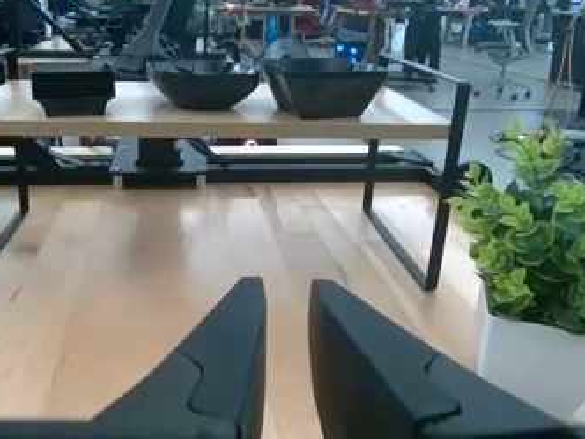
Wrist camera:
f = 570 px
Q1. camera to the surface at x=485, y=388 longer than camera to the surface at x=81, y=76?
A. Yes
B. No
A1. B

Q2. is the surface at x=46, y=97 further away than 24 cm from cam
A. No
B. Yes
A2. B

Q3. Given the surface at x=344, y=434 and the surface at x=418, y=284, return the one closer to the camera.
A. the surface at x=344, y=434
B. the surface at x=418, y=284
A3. A

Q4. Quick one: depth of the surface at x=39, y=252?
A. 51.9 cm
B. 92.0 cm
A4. A

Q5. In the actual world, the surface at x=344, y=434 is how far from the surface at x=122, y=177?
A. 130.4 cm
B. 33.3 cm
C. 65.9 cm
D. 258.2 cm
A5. C

